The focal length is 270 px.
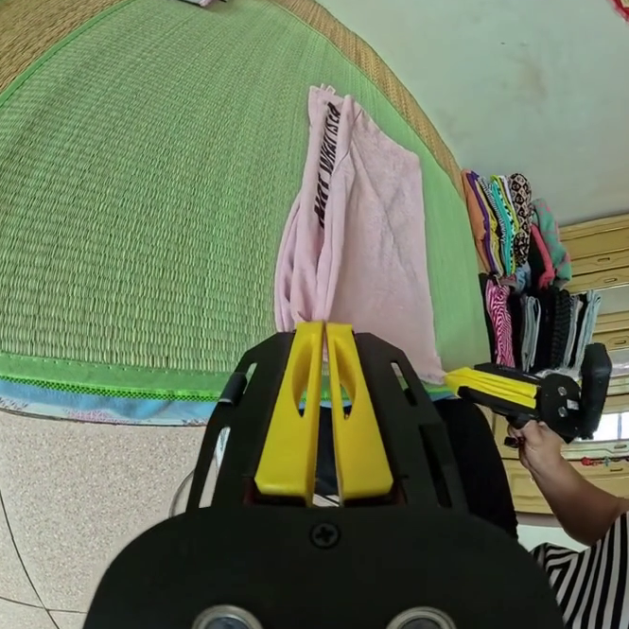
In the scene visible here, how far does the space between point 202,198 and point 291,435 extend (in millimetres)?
201

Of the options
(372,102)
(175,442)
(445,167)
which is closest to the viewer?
(372,102)

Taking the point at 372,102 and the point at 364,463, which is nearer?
the point at 364,463

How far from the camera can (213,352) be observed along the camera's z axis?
18.1 cm

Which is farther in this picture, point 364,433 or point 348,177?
point 348,177

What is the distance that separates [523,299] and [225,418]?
1.419 meters

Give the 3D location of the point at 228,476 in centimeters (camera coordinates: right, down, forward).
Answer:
(-2.3, 4.2, 6.0)

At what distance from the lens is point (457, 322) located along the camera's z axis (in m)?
0.551

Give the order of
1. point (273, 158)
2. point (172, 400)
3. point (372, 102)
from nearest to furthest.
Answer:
point (172, 400)
point (273, 158)
point (372, 102)

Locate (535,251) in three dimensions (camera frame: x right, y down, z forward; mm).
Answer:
(1064, -330, 1005)

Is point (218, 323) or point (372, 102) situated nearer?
point (218, 323)

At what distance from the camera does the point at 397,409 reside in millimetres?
78

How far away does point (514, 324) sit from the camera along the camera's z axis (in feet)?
3.437

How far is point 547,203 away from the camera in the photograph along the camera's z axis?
42.46 inches

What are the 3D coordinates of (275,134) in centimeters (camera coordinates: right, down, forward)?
(-4.6, -20.7, 26.9)

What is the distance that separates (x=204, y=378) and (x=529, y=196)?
1.280 meters

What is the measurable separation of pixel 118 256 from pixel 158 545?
0.169 meters

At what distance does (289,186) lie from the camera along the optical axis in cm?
27.2

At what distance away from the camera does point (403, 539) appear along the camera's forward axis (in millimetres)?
41

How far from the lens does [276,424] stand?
75 millimetres

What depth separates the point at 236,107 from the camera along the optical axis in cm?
23.5

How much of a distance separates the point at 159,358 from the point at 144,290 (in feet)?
0.151

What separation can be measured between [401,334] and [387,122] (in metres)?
0.493
